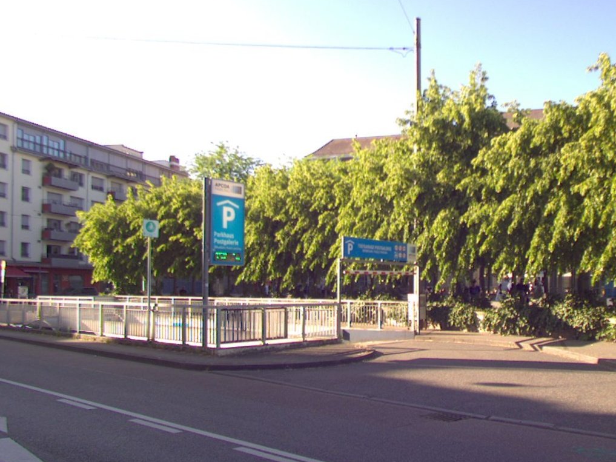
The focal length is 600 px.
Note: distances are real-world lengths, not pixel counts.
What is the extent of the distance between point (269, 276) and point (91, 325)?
43.1 ft

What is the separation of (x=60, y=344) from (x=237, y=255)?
20.1 feet

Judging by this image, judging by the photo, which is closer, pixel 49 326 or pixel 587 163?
pixel 587 163

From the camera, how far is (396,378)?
418 inches

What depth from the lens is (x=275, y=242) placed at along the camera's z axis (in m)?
28.3

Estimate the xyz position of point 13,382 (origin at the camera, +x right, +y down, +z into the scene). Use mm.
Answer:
(-4911, 2478, 10428)

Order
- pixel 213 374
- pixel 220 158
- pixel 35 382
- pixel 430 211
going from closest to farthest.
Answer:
pixel 35 382
pixel 213 374
pixel 430 211
pixel 220 158

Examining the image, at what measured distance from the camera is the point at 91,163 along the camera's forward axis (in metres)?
74.7

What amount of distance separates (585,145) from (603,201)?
1.46m

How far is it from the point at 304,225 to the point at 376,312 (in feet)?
18.0

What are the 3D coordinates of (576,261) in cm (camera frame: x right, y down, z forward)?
(722, 78, 1568)

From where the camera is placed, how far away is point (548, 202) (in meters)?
16.3

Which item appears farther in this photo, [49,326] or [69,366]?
[49,326]

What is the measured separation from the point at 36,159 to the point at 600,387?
6697cm

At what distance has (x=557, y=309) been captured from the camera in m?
16.7

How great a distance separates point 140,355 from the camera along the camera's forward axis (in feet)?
46.4

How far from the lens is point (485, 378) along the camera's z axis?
10387 millimetres

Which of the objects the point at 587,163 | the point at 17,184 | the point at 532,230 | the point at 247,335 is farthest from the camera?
the point at 17,184

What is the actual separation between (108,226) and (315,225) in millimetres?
15331

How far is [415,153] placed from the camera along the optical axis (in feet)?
64.7

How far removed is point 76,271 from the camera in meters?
71.3

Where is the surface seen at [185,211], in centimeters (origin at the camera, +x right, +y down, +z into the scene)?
(-662, -99, 3403)

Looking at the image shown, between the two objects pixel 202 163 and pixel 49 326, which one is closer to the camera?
pixel 49 326
